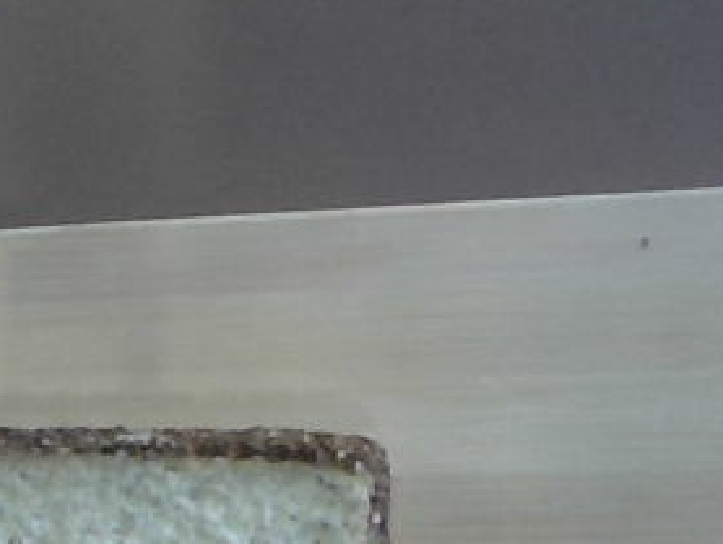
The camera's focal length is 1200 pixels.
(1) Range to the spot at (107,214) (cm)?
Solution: 26.7 cm
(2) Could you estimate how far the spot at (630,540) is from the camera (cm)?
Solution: 24.3 cm
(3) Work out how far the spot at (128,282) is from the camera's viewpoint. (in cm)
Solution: 25.5 cm
